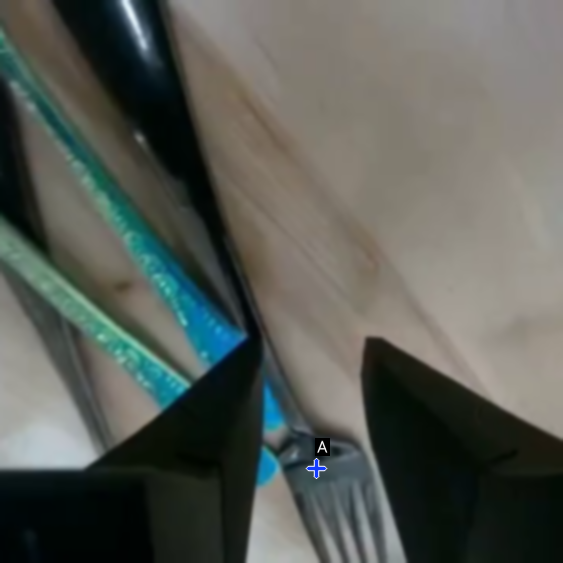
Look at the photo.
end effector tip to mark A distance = 0.056m
